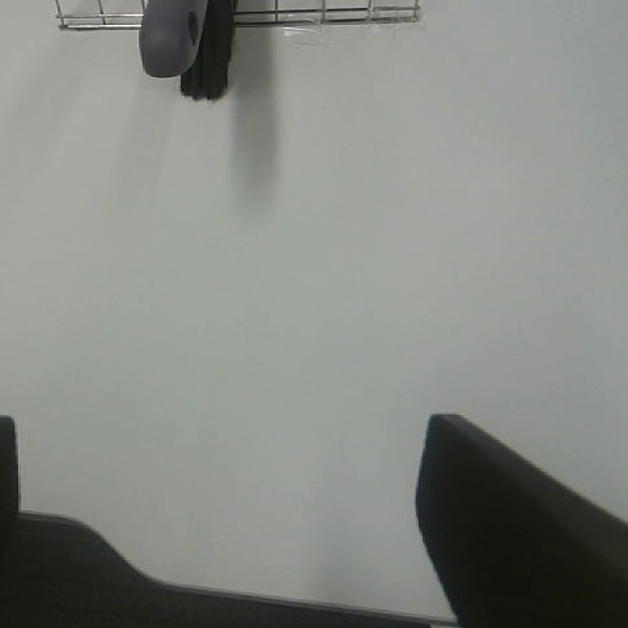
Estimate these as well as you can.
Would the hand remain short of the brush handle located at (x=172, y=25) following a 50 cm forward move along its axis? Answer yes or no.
No
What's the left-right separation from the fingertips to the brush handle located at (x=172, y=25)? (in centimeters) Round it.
2 cm left
